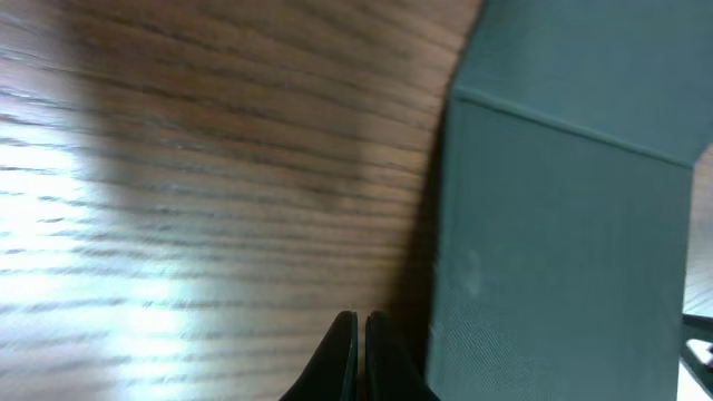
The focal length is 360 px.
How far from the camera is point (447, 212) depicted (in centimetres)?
13.1

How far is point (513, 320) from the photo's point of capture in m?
0.16

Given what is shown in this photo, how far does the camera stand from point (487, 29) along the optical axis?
0.11 m

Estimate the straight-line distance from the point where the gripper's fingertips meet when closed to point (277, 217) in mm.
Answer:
39

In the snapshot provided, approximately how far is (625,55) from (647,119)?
0.04 m

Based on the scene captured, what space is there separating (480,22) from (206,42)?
75mm

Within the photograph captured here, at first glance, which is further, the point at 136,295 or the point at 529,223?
the point at 529,223

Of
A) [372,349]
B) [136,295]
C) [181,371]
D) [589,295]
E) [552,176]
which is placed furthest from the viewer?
[589,295]

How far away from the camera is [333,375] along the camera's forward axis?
0.06m

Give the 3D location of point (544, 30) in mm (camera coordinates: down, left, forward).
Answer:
(-55, -60, 116)

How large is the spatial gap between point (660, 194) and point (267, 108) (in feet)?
0.67

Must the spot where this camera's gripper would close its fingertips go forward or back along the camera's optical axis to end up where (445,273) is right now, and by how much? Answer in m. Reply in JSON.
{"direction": "forward", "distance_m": 0.040}

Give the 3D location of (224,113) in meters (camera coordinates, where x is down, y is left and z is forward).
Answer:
(-0.021, 0.032, 0.086)

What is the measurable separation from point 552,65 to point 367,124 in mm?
73

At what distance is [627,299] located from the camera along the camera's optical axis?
187 mm

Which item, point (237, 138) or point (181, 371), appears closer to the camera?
point (237, 138)

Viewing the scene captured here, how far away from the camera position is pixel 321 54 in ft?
0.29

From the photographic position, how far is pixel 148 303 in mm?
101

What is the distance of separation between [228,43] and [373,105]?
0.133ft

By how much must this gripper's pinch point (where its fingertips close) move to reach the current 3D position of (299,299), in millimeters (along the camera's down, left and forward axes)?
(0, 20, 31)

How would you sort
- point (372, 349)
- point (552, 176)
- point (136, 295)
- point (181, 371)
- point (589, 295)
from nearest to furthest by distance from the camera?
point (372, 349) < point (136, 295) < point (181, 371) < point (552, 176) < point (589, 295)

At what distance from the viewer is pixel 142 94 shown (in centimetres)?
7.7

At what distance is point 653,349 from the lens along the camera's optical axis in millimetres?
204

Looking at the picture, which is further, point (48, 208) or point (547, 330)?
point (547, 330)

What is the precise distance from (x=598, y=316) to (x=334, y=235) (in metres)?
0.15

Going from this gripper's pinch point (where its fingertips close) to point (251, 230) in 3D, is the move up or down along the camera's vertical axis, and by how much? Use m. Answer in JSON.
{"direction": "up", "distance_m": 0.025}

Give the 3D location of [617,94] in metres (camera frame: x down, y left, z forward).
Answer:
(-0.044, -0.107, 0.148)
